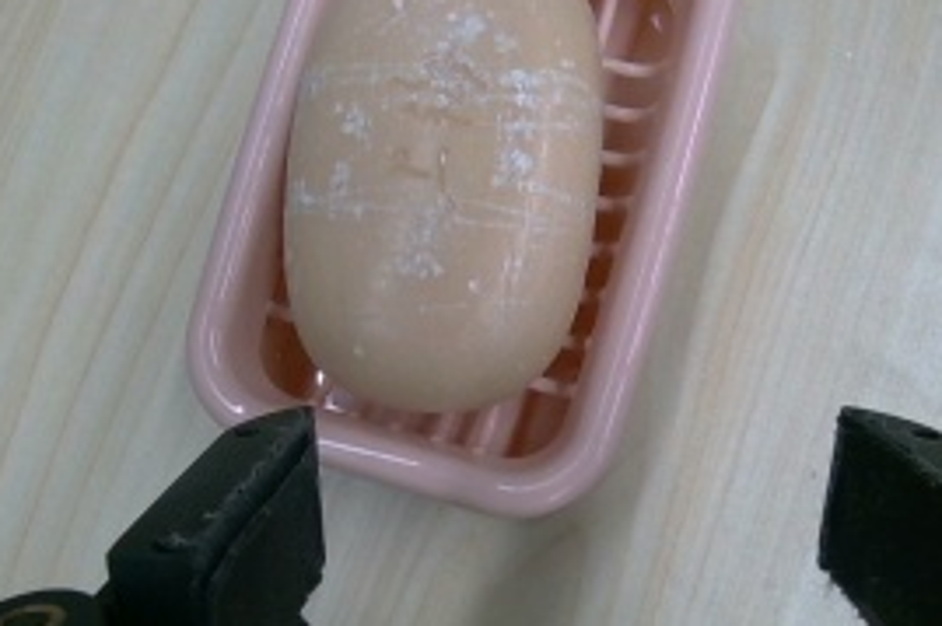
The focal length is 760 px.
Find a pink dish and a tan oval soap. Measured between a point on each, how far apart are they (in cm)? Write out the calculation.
Pink dish: at (509, 456), depth ≈ 14.9 cm
Tan oval soap: at (442, 155), depth ≈ 13.0 cm
Offset across the image ≈ 5.4 cm
Depth offset = 14.9 - 13.0 = 1.9 cm
Straight-line distance = √(offset across the image² + depth offset²) = √(5.4² + 1.9²) = 5.7 cm
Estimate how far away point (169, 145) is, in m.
0.183
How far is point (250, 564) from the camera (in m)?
0.074
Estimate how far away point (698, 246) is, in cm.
17.0
